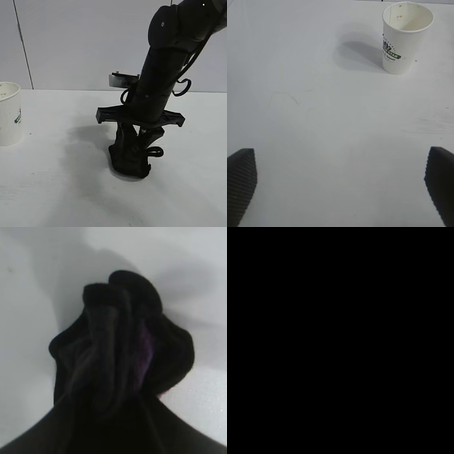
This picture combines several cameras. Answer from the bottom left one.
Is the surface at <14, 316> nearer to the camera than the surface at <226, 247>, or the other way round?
The surface at <226, 247>.
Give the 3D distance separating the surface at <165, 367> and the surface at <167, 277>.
Roughly 5 centimetres.
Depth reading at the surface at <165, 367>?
Roughly 12 centimetres.
